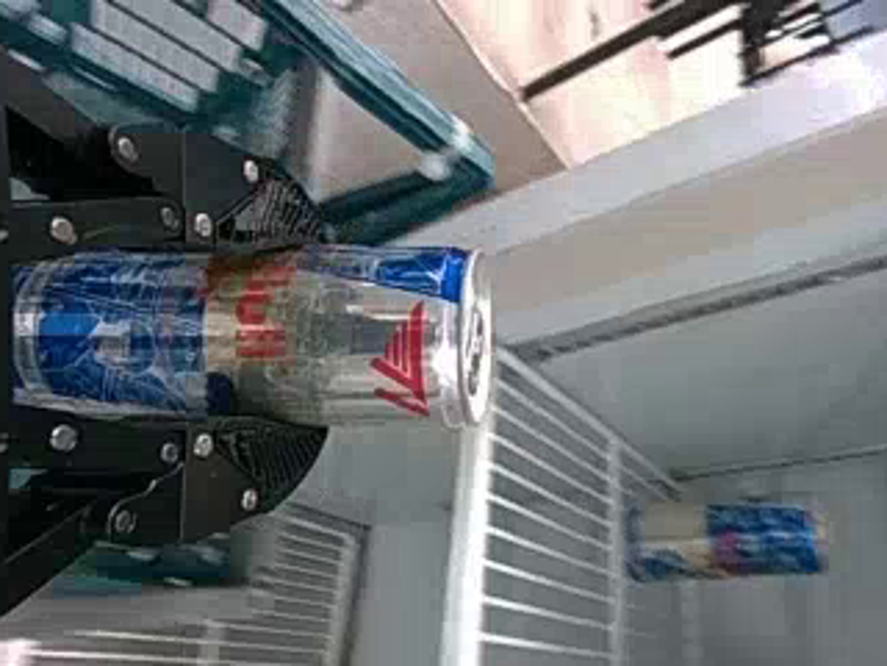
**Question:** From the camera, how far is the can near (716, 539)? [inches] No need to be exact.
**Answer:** 16 inches.

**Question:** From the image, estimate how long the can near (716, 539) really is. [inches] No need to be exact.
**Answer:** 5 inches.

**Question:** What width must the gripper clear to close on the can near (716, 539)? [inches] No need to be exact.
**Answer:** 2 inches.

